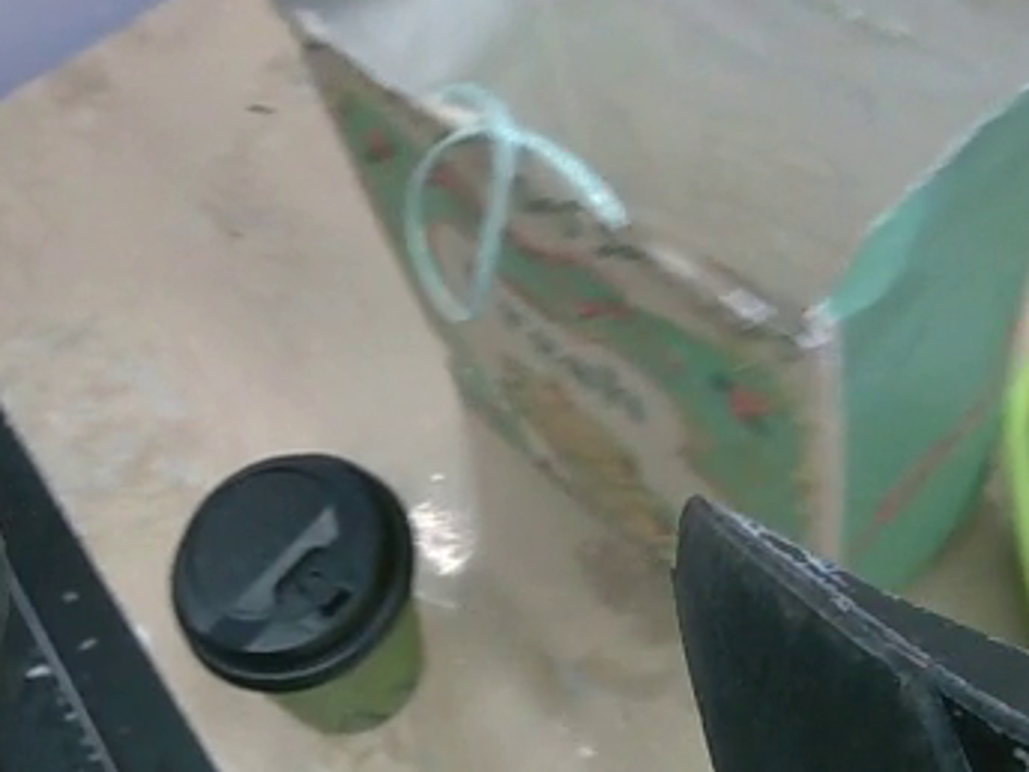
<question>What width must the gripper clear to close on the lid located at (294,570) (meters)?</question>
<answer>About 0.084 meters</answer>
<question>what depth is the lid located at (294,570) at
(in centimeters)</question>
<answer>About 41.2 centimeters</answer>
